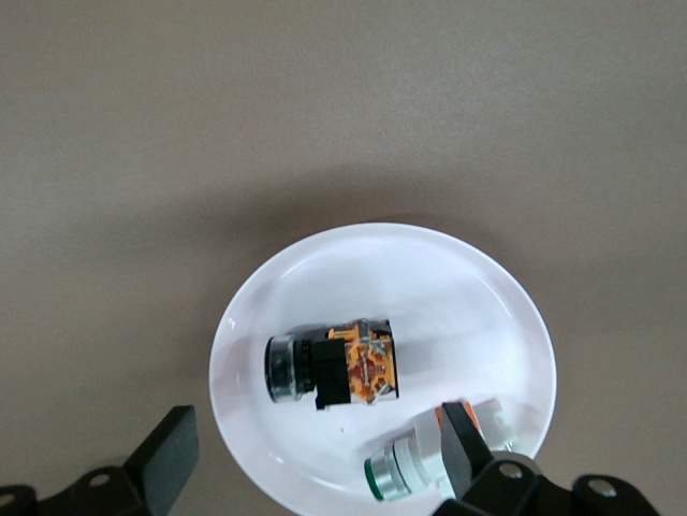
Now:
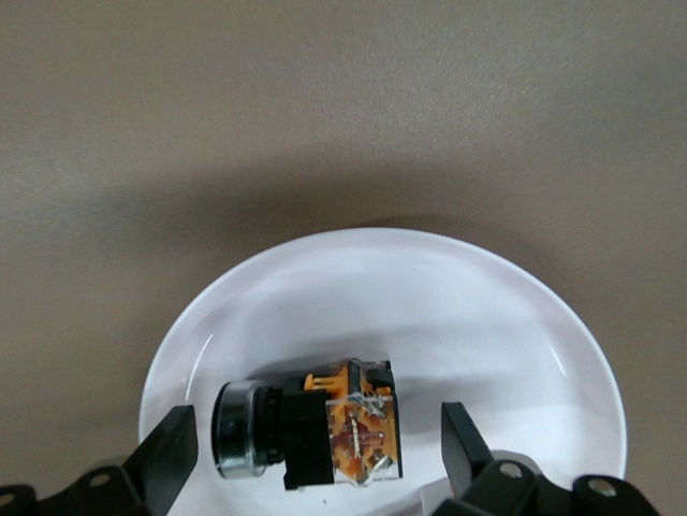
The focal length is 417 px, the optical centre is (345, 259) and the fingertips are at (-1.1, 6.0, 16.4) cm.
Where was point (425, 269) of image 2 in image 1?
[414, 252]
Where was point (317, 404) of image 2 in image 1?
[338, 347]
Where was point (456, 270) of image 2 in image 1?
[435, 252]
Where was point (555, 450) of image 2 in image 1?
[512, 385]
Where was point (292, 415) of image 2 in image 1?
[321, 354]
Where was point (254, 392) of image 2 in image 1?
[293, 342]
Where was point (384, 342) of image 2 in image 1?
[385, 305]
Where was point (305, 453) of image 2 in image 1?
[330, 381]
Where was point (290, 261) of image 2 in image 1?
[315, 249]
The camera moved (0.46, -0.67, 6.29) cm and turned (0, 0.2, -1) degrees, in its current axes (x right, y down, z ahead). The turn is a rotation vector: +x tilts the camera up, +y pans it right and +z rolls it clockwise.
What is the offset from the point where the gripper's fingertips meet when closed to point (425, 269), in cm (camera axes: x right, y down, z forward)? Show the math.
Same point in image 1: (414, 252)
Lens distortion: small
With the camera's turn undone = (414, 252) rotated by (0, -0.2, 1) degrees = (413, 253)
Parallax in y = 253 - 269 = -16 px
Pixels from centre = 253 - 259 = -6 px
Depth = (focal length * move down - pixels from centre * move ahead) / parallax = (417 * (-0.67) - (-6) * 6.29) / (-16) = (-279.39 - (-37.74)) / (-16) = -241.65 / (-16) = 15.1 cm
Right of the camera = (x - centre x) * depth / focal length = (425 - 345) * 15.1 / 417 = 2.9 cm
Down from the camera = (y - centre y) * depth / focal length = (269 - 259) * 15.1 / 417 = 0.4 cm
From the fingertips = (right, down, depth) - fingertips = (2.9, 0.4, 15.1) - (-1.1, 6.0, 16.4) = (4.0, -5.6, -1.3) cm
If I closed now, would that point be between the fingertips? no
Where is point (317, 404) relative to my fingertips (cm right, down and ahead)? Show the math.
Same point in image 1: (338, 347)
Lens distortion: small
With the camera's turn undone = (338, 347) rotated by (0, -0.2, 1) degrees = (335, 347)
Parallax in y = 347 - 404 = -57 px
Pixels from centre = 347 - 259 = 88 px
Depth = (focal length * move down - pixels from centre * move ahead) / parallax = (417 * (-0.67) - 88 * 6.29) / (-57) = (-279.39 - 553.52) / (-57) = -832.91 / (-57) = 14.6 cm
Right of the camera = (x - centre x) * depth / focal length = (317 - 345) * 14.6 / 417 = -1.0 cm
Down from the camera = (y - centre y) * depth / focal length = (404 - 259) * 14.6 / 417 = 5.1 cm
From the fingertips = (right, down, depth) - fingertips = (-1.0, 5.1, 14.6) - (-1.1, 6.0, 16.4) = (0.1, -0.9, -1.8) cm
If I closed now, would that point be between the fingertips? maybe
